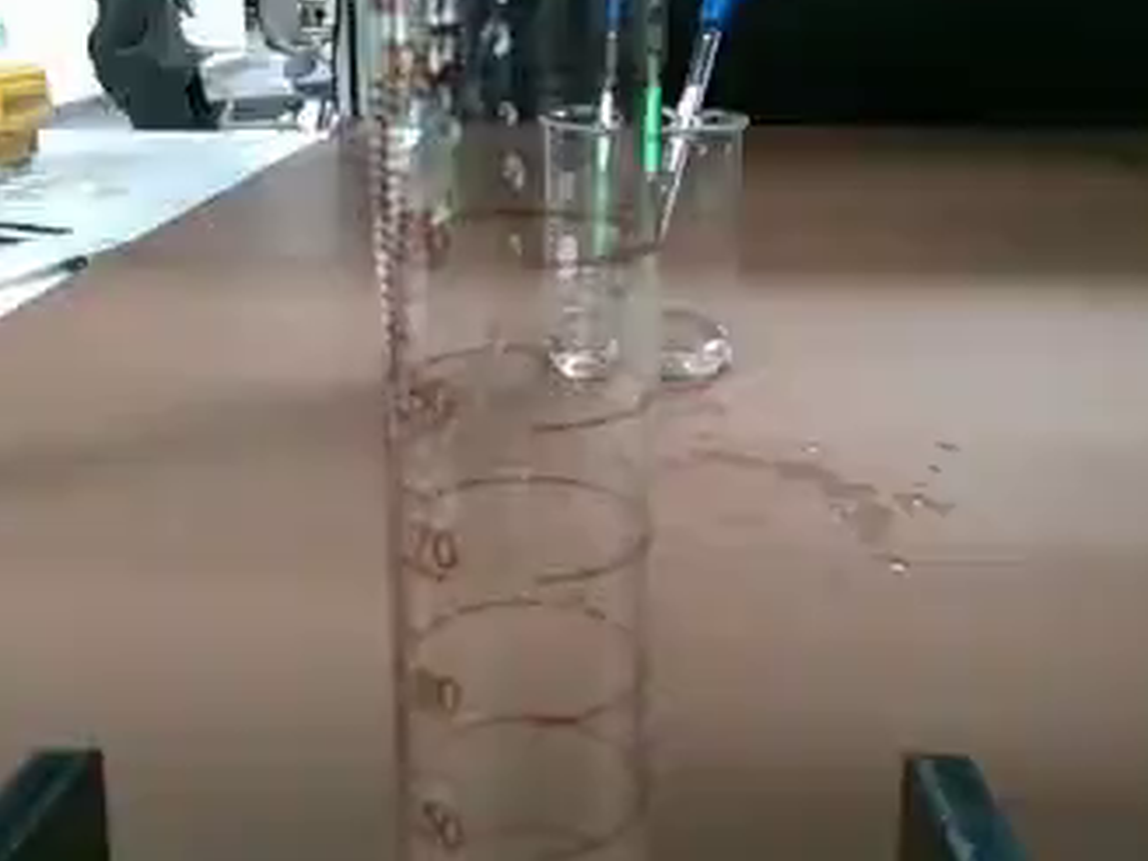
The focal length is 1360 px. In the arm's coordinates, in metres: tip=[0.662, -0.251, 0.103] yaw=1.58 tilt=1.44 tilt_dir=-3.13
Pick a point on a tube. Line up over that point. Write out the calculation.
Tube: pixel (523, 523)
Spot straight below the gripper: (512, 799)
Gap right in the image ≈ 0.003 m
Gap up in the image ≈ -0.005 m (measured in the arm's xy plane; from this camera angle, the point appears above the landing spot)
Image right, in the arm's axes = (cos(yaw), sin(yaw)) = (cos(1.58), sin(1.58)) = (-0.009, 1.000)
Image up, in the arm's axes = (-sin(yaw), cos(yaw)) = (-1.000, -0.009)
Move = gap right × image right + gap up × image up = 0.003 × (-0.009, 1.000) + (-0.005) × (-1.000, -0.009) = (0.005, 0.003) m
Goal = tip + move = (0.662, -0.251) + (0.005, 0.003) = (0.667, -0.248) m
Distance to move = √(0.005² + 0.003²) = 0.006 m
Lined up to begin with (within 0.02 m)? 0.006 < 0.02, so yes
